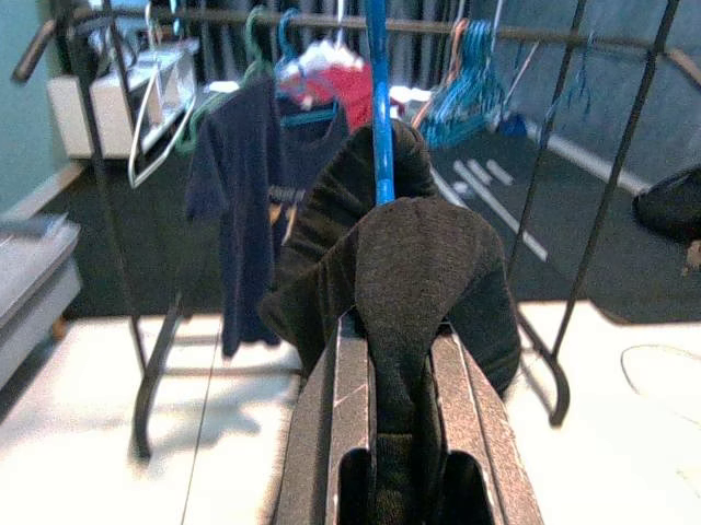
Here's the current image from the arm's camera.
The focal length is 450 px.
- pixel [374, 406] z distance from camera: 7.2 cm
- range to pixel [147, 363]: 90.8 cm
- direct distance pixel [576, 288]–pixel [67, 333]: 121.7 cm
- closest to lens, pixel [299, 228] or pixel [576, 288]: pixel [299, 228]
